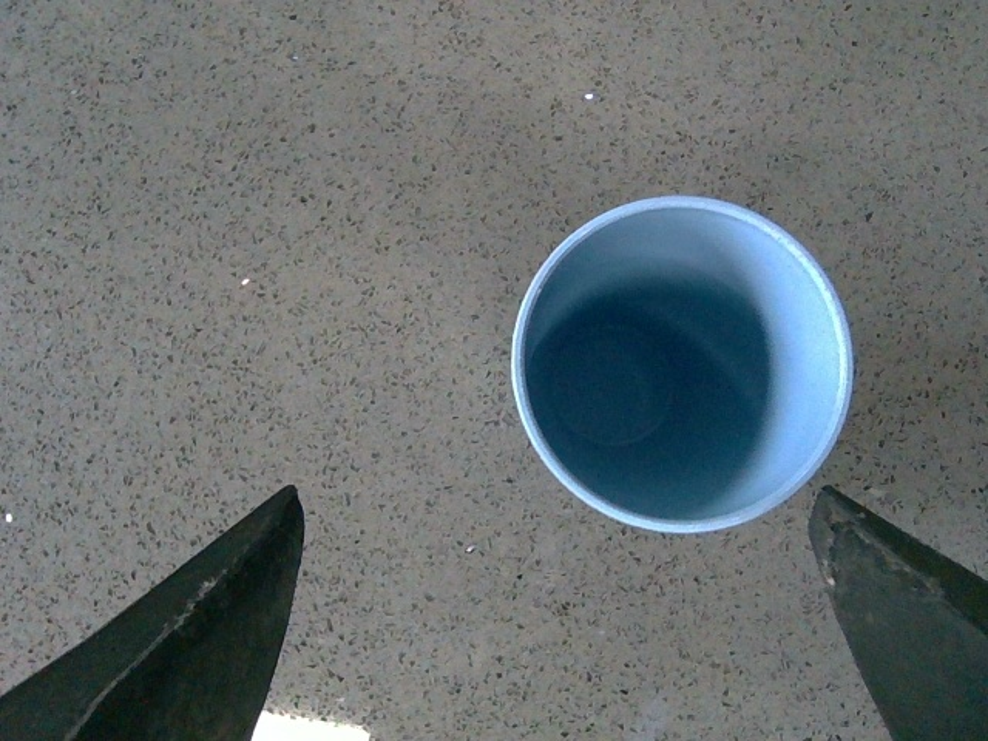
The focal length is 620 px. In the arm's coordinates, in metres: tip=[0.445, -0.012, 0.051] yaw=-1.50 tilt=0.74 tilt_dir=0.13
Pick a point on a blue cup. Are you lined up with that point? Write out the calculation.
Blue cup: at (681, 412)
Where the gripper would land, going straight down: (526, 512)
Error right in the image ≈ 0.059 m
Error up in the image ≈ 0.039 m
Image right, in the arm's axes = (cos(yaw), sin(yaw)) = (cos(-1.50), sin(-1.50)) = (0.071, -0.997)
Image up, in the arm's axes = (-sin(yaw), cos(yaw)) = (0.997, 0.071)
Move = error right * image right + error up * image up = 0.059 * (0.071, -0.997) + 0.039 * (0.997, 0.071) = (0.043, -0.056) m
Goal = tip + move = (0.445, -0.012) + (0.043, -0.056) = (0.488, -0.068) m
Distance to move = sqrt(0.043^2 + (-0.056)^2) = 0.071 m
Lined up (within 0.02 m)? 0.071 >= 0.02, so no
